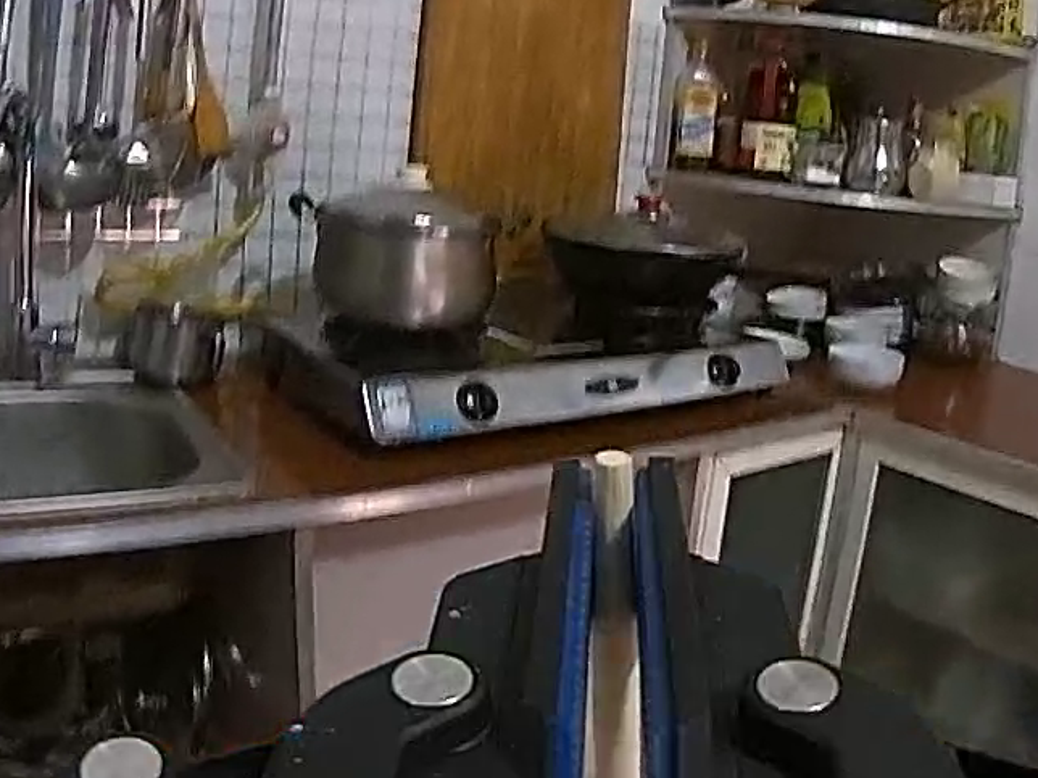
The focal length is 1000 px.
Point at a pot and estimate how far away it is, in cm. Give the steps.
Pixel: (400, 256)
Edge pixels: (313, 276), (493, 233)
Size in pixels = sqrt((493 - 313)^2 + (276 - 233)^2) = 185 px
Actual size: about 24.2 cm
Distance from the camera = focal length * actual size / size in pixels = 1000 * 24.2 / 185 = 130.8 cm
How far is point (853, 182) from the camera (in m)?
1.861
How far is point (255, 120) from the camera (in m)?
1.393
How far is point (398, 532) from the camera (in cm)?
108.8
